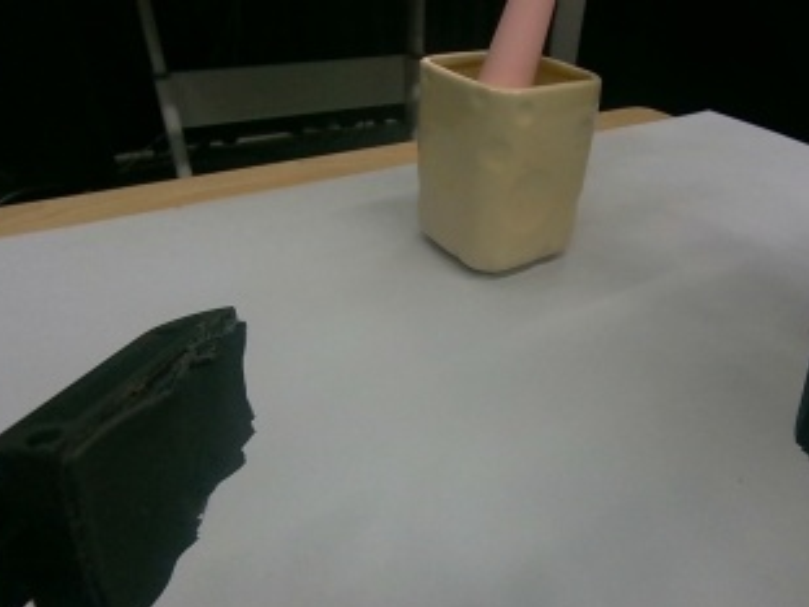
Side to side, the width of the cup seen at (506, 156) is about 0.098 m.
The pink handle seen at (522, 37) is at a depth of 0.302 m.
